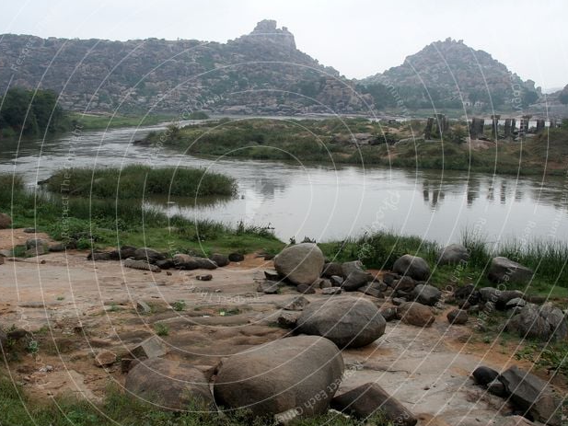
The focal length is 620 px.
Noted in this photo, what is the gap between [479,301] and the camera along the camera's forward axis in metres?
10.9

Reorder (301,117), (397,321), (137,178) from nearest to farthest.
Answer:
(397,321)
(137,178)
(301,117)

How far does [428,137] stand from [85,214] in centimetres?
3431

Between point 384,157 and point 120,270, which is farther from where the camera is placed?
point 384,157

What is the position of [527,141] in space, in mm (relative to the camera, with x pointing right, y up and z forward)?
(18541, 5449, 48048)

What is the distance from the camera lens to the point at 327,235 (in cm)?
2044

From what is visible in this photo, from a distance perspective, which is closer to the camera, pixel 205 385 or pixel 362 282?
pixel 205 385

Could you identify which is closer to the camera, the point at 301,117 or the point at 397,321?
the point at 397,321

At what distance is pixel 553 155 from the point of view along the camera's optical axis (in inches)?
1676

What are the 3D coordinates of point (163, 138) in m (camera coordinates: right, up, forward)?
(-9.35, 5.78, 47.47)

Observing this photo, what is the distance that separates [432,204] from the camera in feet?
92.5

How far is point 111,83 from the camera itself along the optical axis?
69440 millimetres

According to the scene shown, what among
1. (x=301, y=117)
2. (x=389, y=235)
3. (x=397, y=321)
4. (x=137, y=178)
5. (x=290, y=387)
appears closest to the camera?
(x=290, y=387)

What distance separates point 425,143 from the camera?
156ft

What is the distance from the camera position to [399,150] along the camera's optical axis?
47217 mm

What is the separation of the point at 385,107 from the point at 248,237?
6282cm

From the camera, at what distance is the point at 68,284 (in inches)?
443

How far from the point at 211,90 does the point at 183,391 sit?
136 ft

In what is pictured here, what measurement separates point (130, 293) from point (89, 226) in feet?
22.2

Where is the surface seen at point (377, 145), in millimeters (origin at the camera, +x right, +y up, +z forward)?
(7260, 5202, 48349)

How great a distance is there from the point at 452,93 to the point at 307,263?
2874 inches

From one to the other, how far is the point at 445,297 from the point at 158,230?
9.78 meters

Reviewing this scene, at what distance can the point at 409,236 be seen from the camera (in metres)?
18.1
